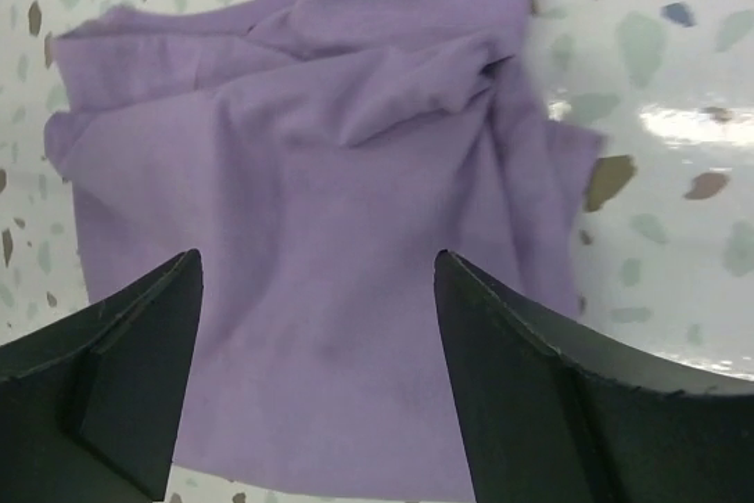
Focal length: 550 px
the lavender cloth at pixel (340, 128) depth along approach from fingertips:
74 millimeters
